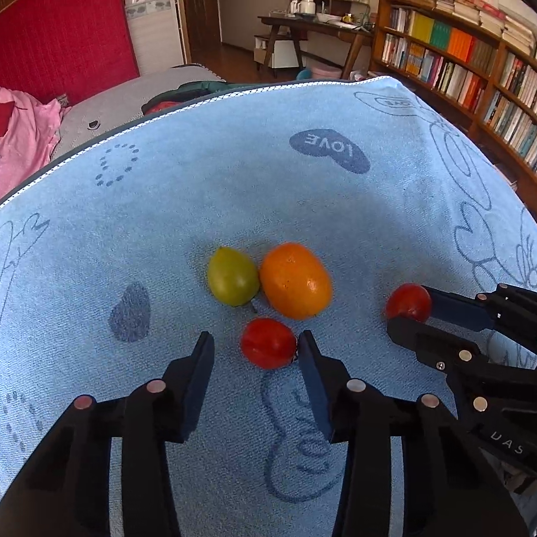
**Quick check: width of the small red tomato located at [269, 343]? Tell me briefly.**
Roughly 0.027 meters.

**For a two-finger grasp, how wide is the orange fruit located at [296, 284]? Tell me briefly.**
About 0.032 meters.

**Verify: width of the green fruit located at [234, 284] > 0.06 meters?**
Nope.

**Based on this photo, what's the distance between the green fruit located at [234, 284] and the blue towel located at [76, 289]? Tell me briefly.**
0.114 meters or so.

